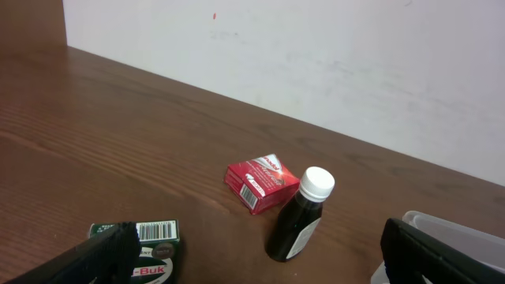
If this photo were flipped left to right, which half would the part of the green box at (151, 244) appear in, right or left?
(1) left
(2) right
2
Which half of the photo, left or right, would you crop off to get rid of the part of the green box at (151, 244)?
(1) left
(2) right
1
